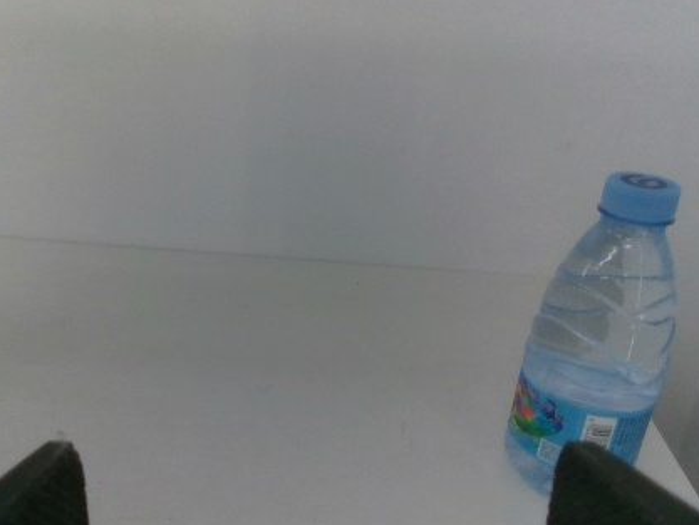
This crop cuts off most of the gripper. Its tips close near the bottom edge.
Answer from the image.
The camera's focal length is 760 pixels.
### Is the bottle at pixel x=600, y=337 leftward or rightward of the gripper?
right

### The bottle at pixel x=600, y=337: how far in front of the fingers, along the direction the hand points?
approx. 0.228 m

